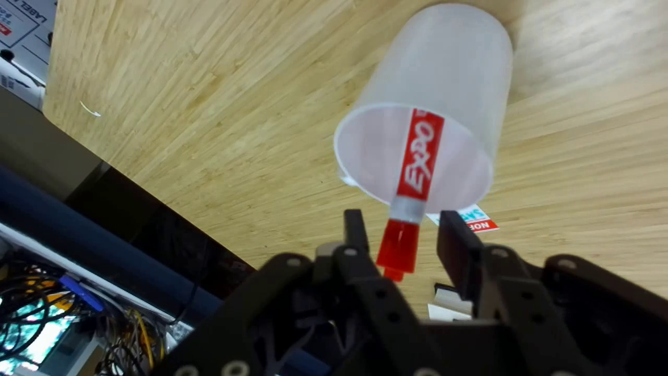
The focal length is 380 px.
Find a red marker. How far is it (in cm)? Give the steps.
Pixel: (407, 207)
Endpoints: (396, 193), (427, 199)
Apparent size = sqrt((427 - 396)**2 + (199 - 193)**2) = 32 px
Real size ~ 1.4 cm
Distance = focal length * real size / apparent size = 380 * 1.4 / 32 = 16.6 cm
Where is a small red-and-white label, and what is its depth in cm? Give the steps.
Pixel: (425, 131)
Endpoints: (405, 152), (436, 158)
Apparent size = sqrt((436 - 405)**2 + (158 - 152)**2) = 32 px
Real size ~ 1.4 cm
Distance = focal length * real size / apparent size = 380 * 1.4 / 32 = 16.6 cm
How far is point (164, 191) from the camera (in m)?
0.571
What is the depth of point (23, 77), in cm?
62.5
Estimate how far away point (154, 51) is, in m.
0.314
